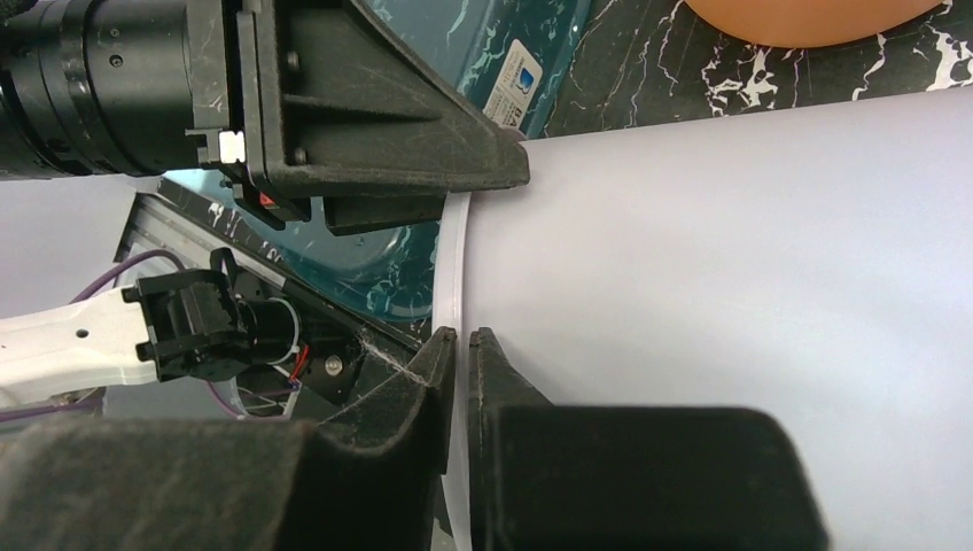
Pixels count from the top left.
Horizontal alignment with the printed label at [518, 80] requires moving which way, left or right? The printed label at [518, 80] lies to the gripper's right.
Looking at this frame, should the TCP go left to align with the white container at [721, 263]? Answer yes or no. no
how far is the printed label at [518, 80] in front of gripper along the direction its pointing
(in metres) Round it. For the fingertips to be even with the printed label at [518, 80], the arm must advance 0.28 m.
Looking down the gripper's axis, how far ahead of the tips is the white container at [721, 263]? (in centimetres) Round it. Only counting the approach direction, the white container at [721, 263] is forward of the fingertip plane by 1 cm.
